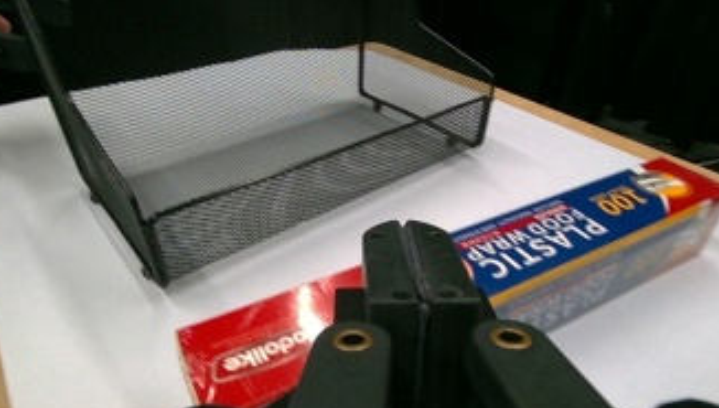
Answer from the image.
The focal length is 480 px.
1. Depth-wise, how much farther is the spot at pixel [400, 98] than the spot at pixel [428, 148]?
The gap is 10.4 centimeters.
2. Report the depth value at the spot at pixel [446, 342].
Close to 7.7 centimeters.
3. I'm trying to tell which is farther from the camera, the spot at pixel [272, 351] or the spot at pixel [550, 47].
My answer is the spot at pixel [550, 47].
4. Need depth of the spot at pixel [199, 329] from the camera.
20.7 centimeters or so.
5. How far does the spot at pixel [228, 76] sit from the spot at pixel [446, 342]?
~42.0 centimeters
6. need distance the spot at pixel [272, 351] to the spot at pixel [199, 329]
I'd say 3.5 centimeters.
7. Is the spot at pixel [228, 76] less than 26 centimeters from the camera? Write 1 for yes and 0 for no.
0
